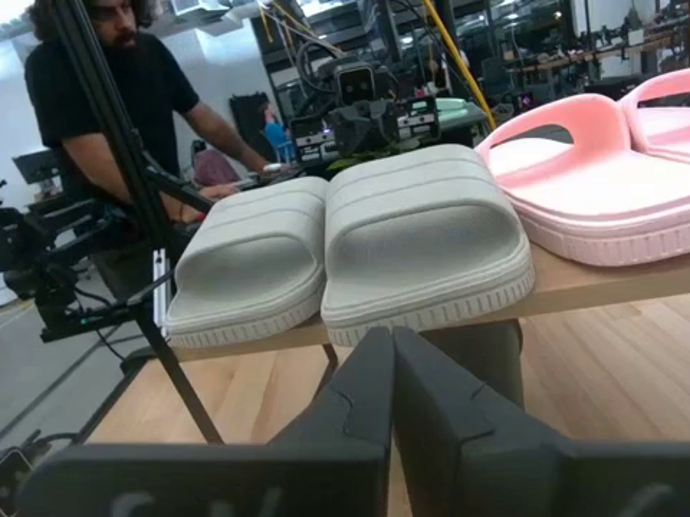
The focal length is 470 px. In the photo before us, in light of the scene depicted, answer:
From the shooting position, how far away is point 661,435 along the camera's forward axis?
29.2cm

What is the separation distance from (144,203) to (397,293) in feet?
2.175

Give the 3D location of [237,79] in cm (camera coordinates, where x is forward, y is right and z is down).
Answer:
(546.1, -124.9, -209.0)

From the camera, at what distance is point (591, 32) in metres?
4.765

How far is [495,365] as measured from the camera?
0.267 m

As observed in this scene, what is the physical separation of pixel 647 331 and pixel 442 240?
0.923ft

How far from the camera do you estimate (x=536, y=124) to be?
12.20 inches

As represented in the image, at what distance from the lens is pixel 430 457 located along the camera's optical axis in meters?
0.073

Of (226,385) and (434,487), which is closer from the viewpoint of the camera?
(434,487)

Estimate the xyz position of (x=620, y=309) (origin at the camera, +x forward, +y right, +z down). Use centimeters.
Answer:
(43.4, 26.1, 4.8)

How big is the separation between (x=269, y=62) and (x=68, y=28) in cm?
514.1

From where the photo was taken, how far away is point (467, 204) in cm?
22.0

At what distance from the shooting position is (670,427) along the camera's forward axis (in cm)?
29.6

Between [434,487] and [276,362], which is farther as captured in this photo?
[276,362]

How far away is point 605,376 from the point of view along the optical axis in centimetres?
35.7

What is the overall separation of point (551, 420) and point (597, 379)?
0.196 ft

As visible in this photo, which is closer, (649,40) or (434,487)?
(434,487)

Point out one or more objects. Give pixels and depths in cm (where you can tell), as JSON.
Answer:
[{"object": "pink slides", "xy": [643, 165], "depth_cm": 25.9}, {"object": "grey slides", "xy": [355, 237], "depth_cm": 23.1}, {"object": "person", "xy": [127, 101]}]
